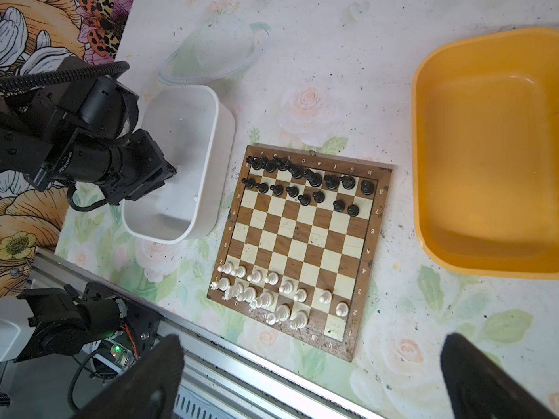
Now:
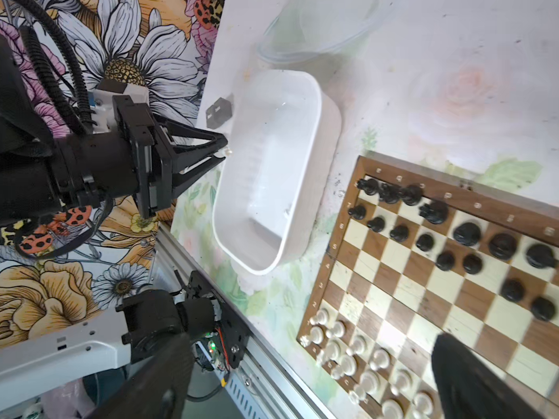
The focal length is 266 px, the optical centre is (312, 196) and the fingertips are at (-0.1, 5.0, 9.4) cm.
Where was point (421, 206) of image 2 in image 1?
[289, 169]
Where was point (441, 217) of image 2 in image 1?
[301, 173]
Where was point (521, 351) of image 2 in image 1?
[347, 238]
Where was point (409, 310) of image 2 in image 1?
[288, 238]
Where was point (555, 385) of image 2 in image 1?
[362, 250]
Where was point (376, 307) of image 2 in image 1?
[267, 245]
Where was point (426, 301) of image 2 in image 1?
[297, 229]
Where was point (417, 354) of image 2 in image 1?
[295, 265]
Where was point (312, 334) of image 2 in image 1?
[221, 283]
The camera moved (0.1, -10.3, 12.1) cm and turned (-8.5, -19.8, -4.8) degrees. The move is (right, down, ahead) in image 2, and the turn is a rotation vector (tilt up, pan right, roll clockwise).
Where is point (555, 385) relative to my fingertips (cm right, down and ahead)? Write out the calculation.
In image 1: (362, 250)
Lens distortion: small
Corrected for the turn = (362, 250) rotated by (8.5, 19.8, 4.8) degrees = (462, 223)
Parallax in y = 223 - 385 = -162 px
Pixels from centre = 223 - 196 = 27 px
Depth = (focal length × move down - pixels from centre × move ahead) / parallax = (266 × (-10.3) - 27 × 12.1) / (-162) = (-2739.8 - 326.7) / (-162) = -3066.5 / (-162) = 18.9 cm
Right of the camera ≈ 17.4 cm
Down from the camera ≈ 12.5 cm
From the fingertips = (right, down, depth) - fingertips = (17.4, 12.5, 18.9) - (-0.1, 5.0, 9.4) = (17.5, 7.5, 9.5) cm
If I closed now, would that point be between the fingertips? no
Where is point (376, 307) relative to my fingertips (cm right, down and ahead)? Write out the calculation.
In image 1: (267, 245)
Lens distortion: small
Corrected for the turn = (267, 245) rotated by (8.5, 19.8, 4.8) degrees = (358, 205)
Parallax in y = 205 - 307 = -102 px
Pixels from centre = 205 - 196 = 9 px
Depth = (focal length × move down - pixels from centre × move ahead) / parallax = (266 × (-10.3) - 9 × 12.1) / (-102) = (-2739.8 - 108.9) / (-102) = -2848.7 / (-102) = 27.9 cm
Right of the camera ≈ 6.7 cm
Down from the camera ≈ 10.9 cm
From the fingertips = (right, down, depth) - fingertips = (6.7, 10.9, 27.9) - (-0.1, 5.0, 9.4) = (6.8, 5.9, 18.5) cm
If I closed now, would that point be between the fingertips? no
